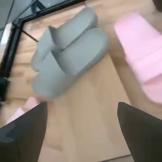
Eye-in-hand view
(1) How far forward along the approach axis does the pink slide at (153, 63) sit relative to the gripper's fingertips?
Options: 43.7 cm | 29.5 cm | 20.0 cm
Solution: 20.0 cm
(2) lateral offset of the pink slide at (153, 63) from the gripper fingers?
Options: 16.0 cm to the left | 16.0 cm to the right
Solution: 16.0 cm to the right
